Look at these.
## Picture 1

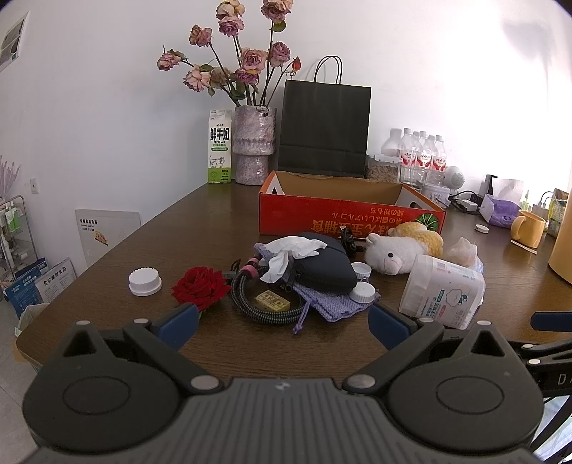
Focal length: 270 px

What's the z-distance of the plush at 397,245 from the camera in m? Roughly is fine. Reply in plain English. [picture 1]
The depth is 0.32 m.
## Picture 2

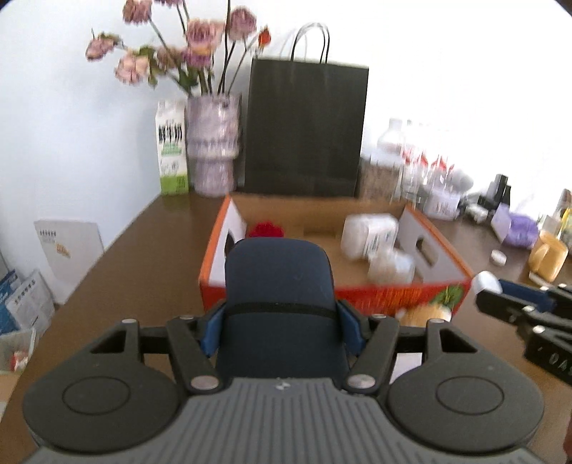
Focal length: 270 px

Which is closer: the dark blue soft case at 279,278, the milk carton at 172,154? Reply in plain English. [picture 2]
The dark blue soft case is closer to the camera.
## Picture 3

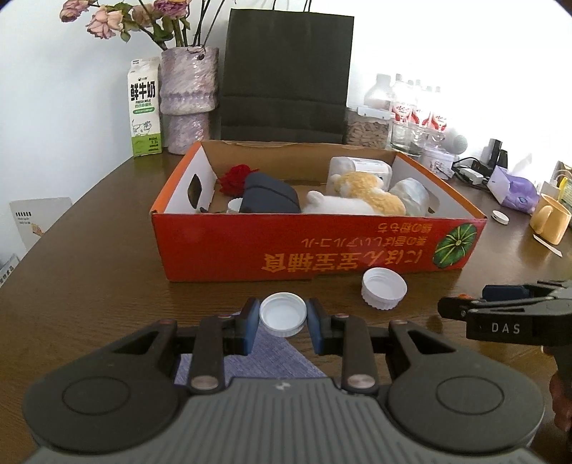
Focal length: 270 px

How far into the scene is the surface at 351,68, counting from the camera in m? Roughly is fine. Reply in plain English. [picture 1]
That's 0.71 m.
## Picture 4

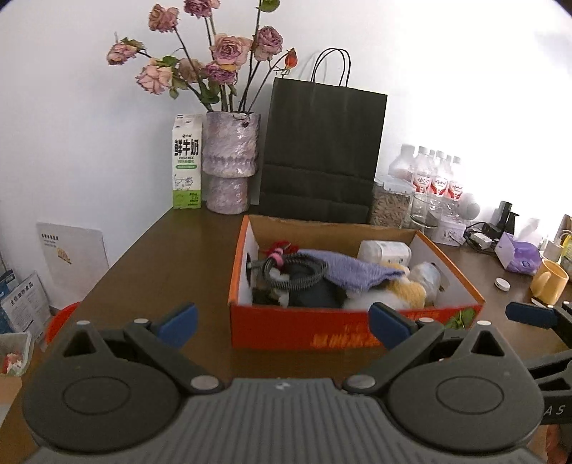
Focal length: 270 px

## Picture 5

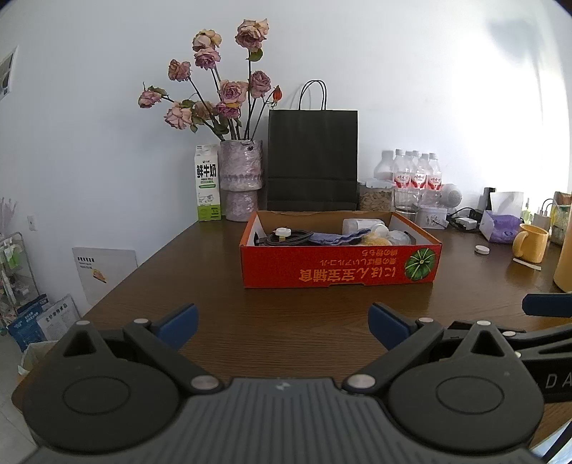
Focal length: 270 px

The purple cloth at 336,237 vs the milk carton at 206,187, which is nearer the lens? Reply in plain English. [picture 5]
That's the purple cloth.
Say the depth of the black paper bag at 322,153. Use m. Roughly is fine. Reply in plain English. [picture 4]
The camera is 0.56 m from the black paper bag at 322,153.
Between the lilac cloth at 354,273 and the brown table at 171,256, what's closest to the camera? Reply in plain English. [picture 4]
Closer: the lilac cloth
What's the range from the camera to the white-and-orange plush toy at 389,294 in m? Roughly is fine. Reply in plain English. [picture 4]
Roughly 0.31 m.
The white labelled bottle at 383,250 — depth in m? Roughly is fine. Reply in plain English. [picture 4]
Maybe 0.39 m.
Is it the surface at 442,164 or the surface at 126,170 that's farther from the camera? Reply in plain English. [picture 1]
I'd go with the surface at 126,170.
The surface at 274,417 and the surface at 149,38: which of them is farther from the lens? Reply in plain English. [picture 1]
The surface at 149,38 is further away.
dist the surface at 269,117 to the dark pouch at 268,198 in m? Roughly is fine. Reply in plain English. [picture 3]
Estimated: 0.31 m.
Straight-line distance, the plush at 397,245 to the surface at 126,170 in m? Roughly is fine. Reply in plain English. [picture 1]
My estimate is 1.02 m.
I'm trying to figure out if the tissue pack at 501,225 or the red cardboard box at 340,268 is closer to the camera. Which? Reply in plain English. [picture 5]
The red cardboard box is nearer the lens.
